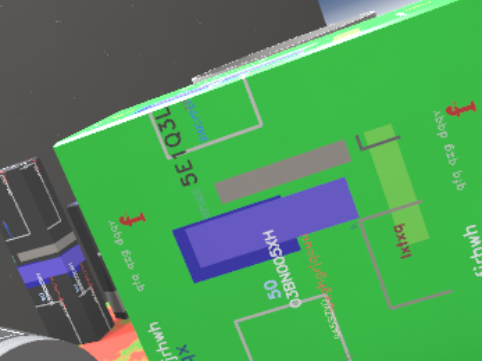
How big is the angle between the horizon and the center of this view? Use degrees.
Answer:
11°
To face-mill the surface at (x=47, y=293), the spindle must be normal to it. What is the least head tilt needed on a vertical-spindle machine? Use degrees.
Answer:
90°
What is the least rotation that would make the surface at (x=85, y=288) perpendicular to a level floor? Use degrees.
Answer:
0°
